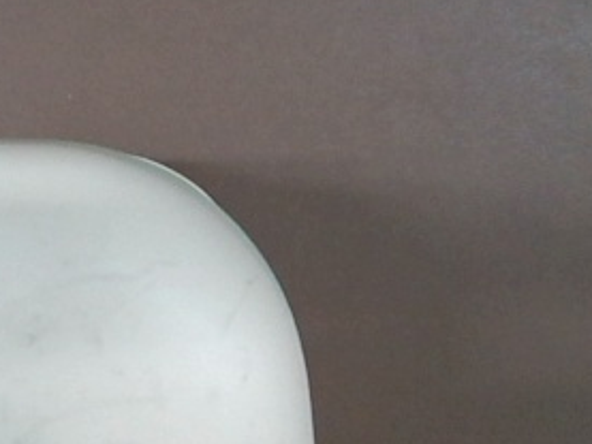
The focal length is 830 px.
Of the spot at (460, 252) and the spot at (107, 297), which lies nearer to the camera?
the spot at (107, 297)
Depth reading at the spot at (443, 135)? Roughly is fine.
335 mm
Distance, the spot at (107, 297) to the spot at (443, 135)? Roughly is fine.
215 mm
